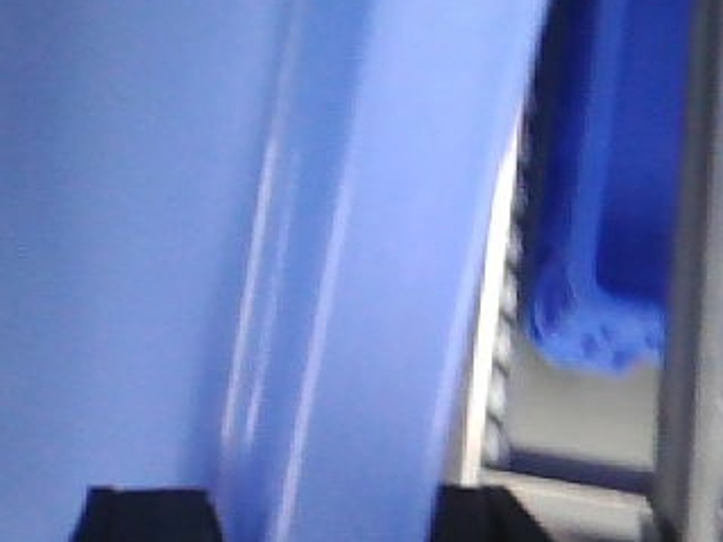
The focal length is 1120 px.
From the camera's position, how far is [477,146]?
96mm

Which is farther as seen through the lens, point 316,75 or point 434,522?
point 316,75

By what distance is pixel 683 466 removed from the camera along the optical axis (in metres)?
0.24

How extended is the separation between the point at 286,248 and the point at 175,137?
0.04m

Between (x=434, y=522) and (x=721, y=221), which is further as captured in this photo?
(x=721, y=221)

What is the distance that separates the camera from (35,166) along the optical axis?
0.23m

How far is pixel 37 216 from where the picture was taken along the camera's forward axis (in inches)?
8.95

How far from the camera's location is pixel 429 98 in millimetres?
97

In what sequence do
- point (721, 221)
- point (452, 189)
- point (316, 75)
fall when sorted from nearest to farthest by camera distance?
1. point (452, 189)
2. point (316, 75)
3. point (721, 221)

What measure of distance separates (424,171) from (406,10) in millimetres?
14

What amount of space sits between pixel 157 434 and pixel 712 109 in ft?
0.46

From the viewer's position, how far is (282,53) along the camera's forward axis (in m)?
0.22

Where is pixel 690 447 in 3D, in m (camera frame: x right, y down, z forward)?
(0.069, 0.037, 0.241)

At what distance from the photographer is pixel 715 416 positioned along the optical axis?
240 mm

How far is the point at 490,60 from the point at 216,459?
134 millimetres

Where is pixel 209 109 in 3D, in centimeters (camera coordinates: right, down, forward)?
(-3.1, -3.3, 22.6)

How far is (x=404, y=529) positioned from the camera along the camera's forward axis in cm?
9.4

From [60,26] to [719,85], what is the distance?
14.5 centimetres

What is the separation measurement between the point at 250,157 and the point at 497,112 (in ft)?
0.42

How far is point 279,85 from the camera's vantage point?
0.21 meters

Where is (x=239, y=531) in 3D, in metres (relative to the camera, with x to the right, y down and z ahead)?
(-0.011, 0.024, 0.103)

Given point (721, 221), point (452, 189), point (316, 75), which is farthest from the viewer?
point (721, 221)
